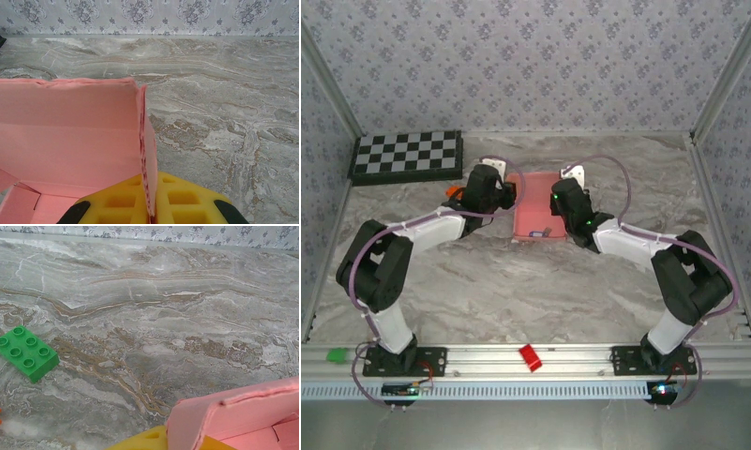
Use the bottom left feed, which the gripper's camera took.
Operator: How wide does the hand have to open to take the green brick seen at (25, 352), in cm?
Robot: Roughly 3.2 cm.
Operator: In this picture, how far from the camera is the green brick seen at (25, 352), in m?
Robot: Roughly 0.196 m.
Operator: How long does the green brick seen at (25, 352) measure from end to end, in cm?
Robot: Roughly 5.1 cm.
